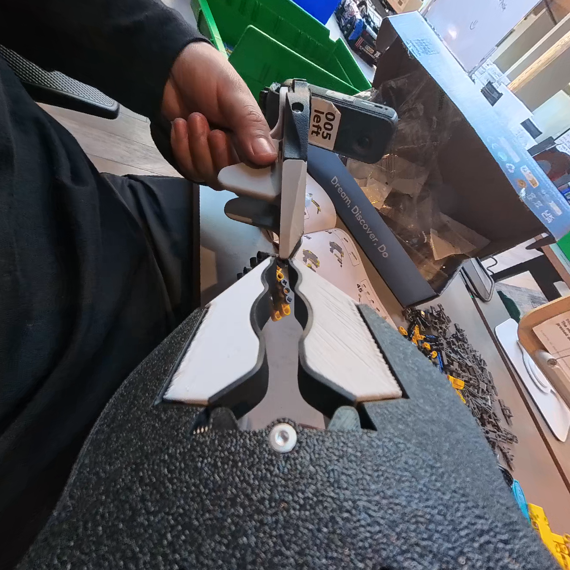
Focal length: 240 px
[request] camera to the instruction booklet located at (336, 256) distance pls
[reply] about 325 millimeters
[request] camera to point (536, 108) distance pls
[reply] about 4038 millimeters
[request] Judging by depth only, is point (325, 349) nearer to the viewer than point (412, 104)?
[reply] yes
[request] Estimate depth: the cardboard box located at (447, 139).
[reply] about 338 millimeters
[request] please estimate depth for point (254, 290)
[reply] about 105 millimeters
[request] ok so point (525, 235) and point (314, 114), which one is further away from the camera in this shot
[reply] point (525, 235)
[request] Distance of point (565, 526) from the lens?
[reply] about 345 millimeters
